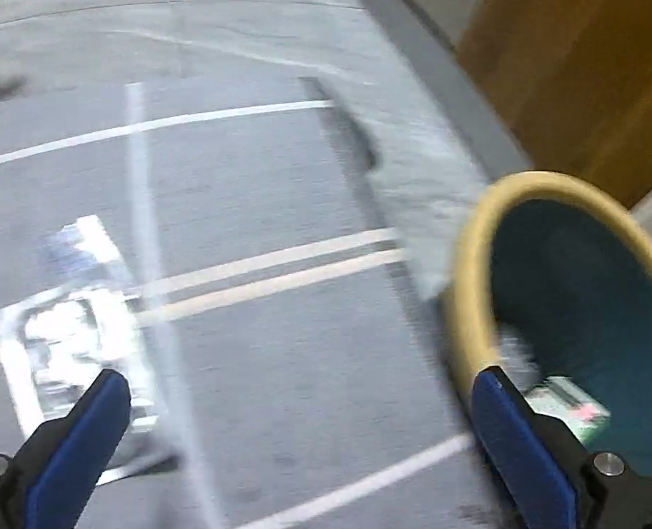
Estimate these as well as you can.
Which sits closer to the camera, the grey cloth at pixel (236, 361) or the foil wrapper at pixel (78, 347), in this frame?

The foil wrapper

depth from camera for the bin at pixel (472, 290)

21.8 centimeters

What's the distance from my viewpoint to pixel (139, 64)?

61.5 centimeters

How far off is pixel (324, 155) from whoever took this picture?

28.3 centimeters

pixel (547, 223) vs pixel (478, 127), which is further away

Pixel (478, 127)

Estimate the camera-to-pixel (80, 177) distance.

22.9 centimeters

